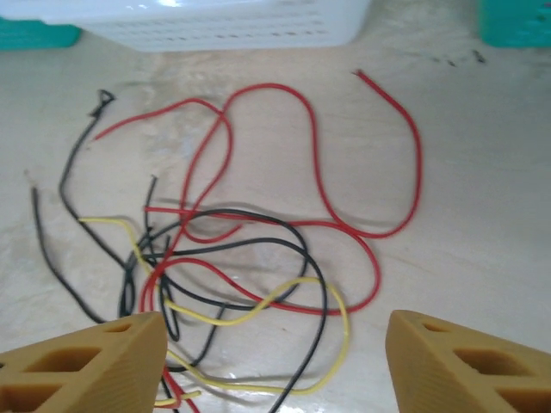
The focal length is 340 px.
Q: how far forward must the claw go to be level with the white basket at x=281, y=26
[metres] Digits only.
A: 0.169
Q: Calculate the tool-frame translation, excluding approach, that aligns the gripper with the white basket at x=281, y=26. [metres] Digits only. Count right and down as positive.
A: 0.002, -0.077
